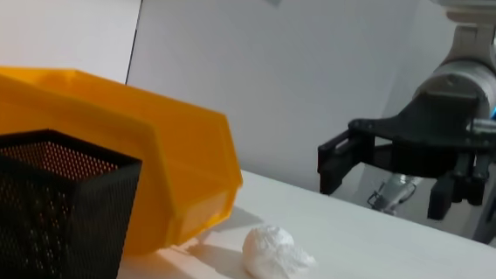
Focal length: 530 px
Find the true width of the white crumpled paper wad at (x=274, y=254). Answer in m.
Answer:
Roughly 0.053 metres.
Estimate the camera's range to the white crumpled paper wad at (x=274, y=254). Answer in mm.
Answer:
The depth is 434 millimetres.
